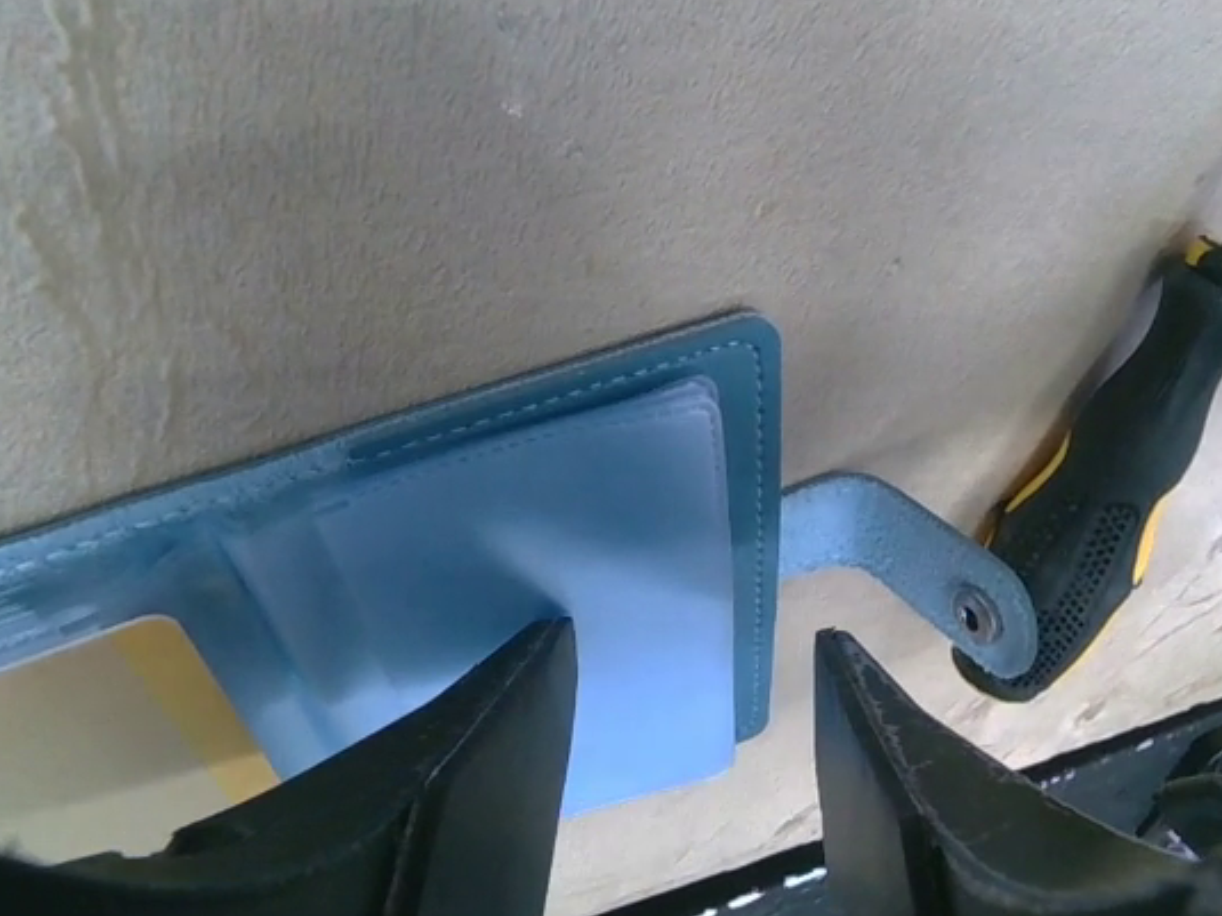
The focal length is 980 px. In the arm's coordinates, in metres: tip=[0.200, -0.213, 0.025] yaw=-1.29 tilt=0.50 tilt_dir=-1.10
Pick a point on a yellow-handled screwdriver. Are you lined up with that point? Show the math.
Yellow-handled screwdriver: pixel (1074, 526)
Going straight down, the gripper lands at: (667, 606)
Gap right in the picture ≈ 0.080 m
Gap up in the picture ≈ -0.012 m (measured in the arm's xy plane; from this camera angle, the point appears above the landing spot)
Picture right, in the arm's axes = (cos(yaw), sin(yaw)) = (cos(-1.29), sin(-1.29)) = (0.277, -0.961)
Picture up, in the arm's axes = (-sin(yaw), cos(yaw)) = (0.961, 0.277)
Move = gap right * picture right + gap up * picture up = 0.080 * (0.277, -0.961) + (-0.012) * (0.961, 0.277) = (0.011, -0.080) m
Target = tip + move = (0.200, -0.213) + (0.011, -0.080) = (0.211, -0.293) m
Length of the move = sqrt(0.011^2 + (-0.080)^2) = 0.081 m
Lined up (within 0.02 m)? 0.081 >= 0.02, so no
